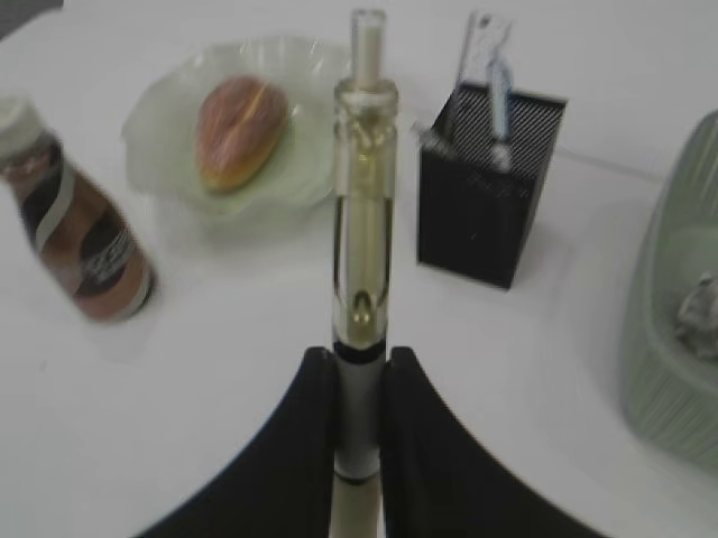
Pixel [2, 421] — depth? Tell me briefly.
Looks like 372 millimeters.
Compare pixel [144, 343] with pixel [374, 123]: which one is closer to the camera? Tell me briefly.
Pixel [374, 123], it seems.
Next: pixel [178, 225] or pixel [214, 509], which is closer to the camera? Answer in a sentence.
Pixel [214, 509] is nearer.
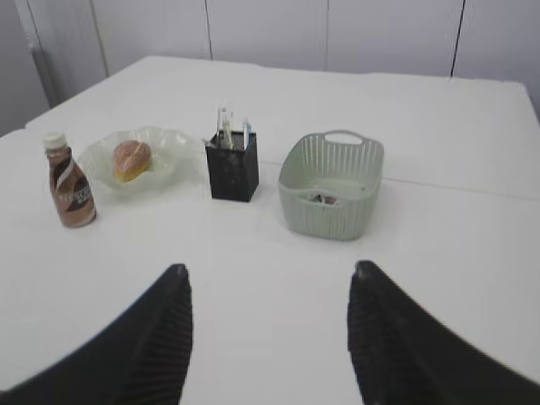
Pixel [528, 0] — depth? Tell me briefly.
Looks like 1147 millimeters.
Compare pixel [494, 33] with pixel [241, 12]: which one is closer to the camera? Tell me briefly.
Pixel [494, 33], it seems.
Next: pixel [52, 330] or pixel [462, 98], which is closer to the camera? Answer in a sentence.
Pixel [52, 330] is nearer.
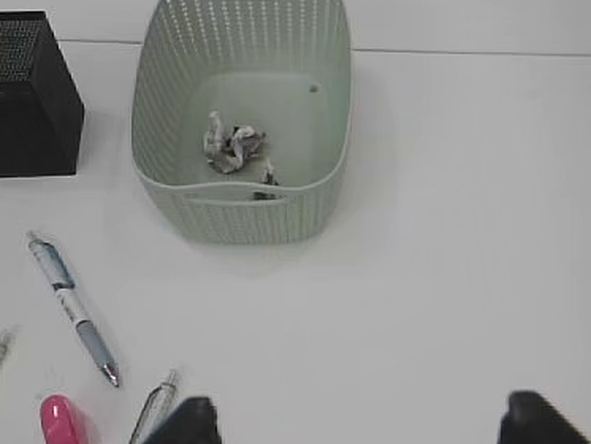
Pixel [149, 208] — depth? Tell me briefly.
Looks like 634 millimeters.
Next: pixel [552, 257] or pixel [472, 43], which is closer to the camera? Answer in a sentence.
Pixel [552, 257] is nearer.
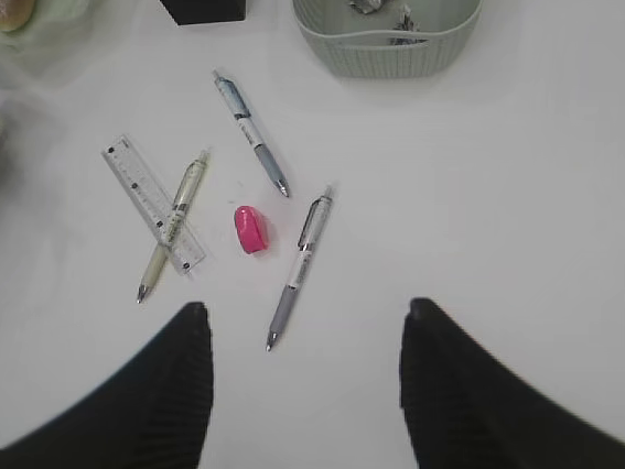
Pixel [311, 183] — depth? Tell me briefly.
Looks like 486 millimeters.
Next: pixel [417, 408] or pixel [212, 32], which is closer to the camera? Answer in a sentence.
Pixel [417, 408] is nearer.
